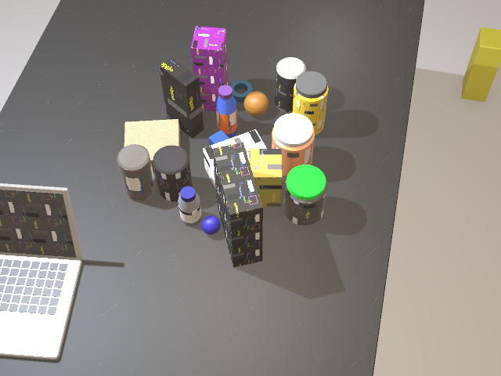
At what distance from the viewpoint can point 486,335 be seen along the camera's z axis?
230.6 cm

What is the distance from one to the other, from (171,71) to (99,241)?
15.18 inches

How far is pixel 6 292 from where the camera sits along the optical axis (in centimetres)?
144.1

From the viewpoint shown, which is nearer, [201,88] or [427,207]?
[201,88]

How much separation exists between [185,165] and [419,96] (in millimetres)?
1610

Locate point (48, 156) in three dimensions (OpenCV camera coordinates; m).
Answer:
(-0.453, -0.071, 1.643)

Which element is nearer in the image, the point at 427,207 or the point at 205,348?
the point at 205,348

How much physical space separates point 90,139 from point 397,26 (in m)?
0.819

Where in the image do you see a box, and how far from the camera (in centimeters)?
(239, 204), 132.5 centimeters

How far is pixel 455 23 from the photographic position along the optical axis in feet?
10.103

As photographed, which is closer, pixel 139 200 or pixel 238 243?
pixel 238 243

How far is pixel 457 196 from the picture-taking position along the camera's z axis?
2598 mm

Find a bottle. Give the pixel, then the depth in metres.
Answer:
[226, 111], 1.589 metres

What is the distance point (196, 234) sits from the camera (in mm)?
1526

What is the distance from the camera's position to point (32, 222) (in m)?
1.418

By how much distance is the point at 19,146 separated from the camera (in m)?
1.659

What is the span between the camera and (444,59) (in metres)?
2.968

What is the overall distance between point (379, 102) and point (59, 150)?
0.745 meters

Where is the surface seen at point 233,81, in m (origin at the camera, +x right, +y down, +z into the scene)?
(-0.040, -0.257, 1.763)
